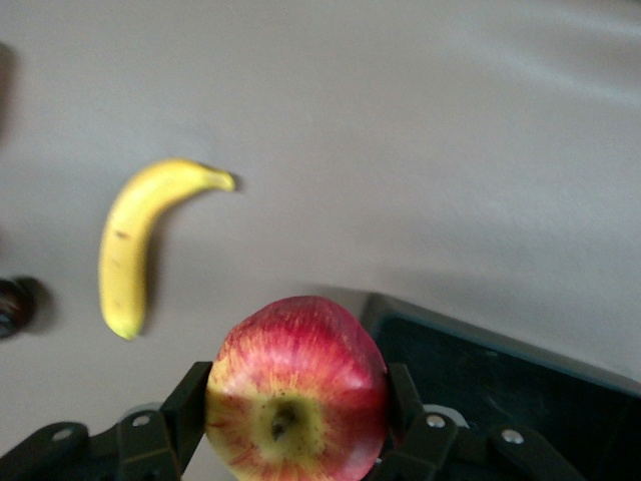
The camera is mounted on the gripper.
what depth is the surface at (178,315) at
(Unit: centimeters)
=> About 39.8 centimeters.
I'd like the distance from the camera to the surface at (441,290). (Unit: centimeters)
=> About 39.5 centimeters.
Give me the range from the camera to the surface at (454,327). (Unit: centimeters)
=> About 36.3 centimeters.
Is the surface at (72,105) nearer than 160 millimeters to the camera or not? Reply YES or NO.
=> NO.
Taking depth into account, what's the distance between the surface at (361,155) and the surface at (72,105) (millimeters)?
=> About 285 millimeters.
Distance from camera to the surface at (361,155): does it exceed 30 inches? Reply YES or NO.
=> NO.
